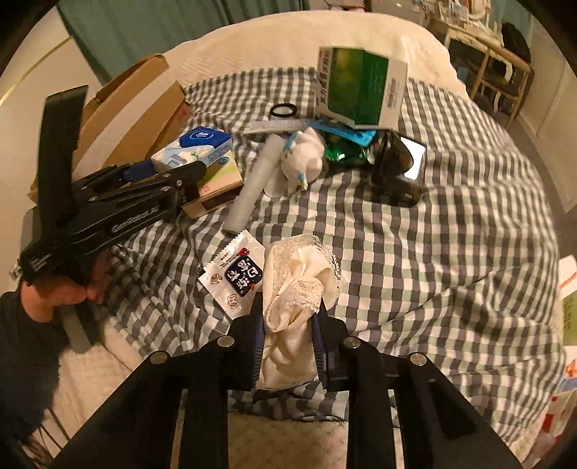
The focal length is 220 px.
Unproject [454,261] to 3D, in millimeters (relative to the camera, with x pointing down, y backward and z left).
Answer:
(17, -158, -150)

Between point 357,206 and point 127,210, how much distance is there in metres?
0.18

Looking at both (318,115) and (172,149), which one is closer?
(172,149)

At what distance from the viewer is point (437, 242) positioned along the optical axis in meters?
0.17

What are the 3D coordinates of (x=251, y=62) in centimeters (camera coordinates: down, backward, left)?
(-34.3, -31.9, 6.9)

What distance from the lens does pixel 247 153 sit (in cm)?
24.6

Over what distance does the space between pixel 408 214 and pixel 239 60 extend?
423 mm

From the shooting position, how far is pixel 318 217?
0.20m

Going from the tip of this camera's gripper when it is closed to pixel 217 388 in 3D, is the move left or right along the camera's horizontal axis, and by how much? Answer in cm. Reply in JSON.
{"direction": "left", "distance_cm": 2.2}

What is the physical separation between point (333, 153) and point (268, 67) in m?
0.26

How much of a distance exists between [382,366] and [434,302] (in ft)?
0.41

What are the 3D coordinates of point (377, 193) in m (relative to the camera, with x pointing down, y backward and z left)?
(-0.047, -0.200, -0.088)

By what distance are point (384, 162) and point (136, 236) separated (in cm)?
28.7

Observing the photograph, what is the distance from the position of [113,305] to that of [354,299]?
232mm

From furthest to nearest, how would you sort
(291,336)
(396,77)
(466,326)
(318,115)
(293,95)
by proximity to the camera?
(293,95) → (318,115) → (396,77) → (466,326) → (291,336)

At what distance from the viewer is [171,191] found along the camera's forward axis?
129 mm

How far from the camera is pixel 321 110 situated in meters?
0.22

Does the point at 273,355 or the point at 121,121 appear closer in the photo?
the point at 273,355

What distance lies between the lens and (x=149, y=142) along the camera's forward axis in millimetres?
237

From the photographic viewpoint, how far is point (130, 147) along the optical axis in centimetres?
20.7

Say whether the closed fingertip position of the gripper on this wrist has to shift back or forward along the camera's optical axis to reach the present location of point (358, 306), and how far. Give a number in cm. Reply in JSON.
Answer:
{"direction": "forward", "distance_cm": 3.1}

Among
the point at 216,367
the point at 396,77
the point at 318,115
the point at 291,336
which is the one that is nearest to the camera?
the point at 216,367

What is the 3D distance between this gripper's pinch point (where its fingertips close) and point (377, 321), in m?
0.08

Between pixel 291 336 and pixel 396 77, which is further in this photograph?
pixel 396 77

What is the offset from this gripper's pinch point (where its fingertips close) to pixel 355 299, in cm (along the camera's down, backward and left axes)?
(0.8, -3.4, -5.2)

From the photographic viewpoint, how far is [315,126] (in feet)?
0.67

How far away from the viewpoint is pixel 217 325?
156 millimetres
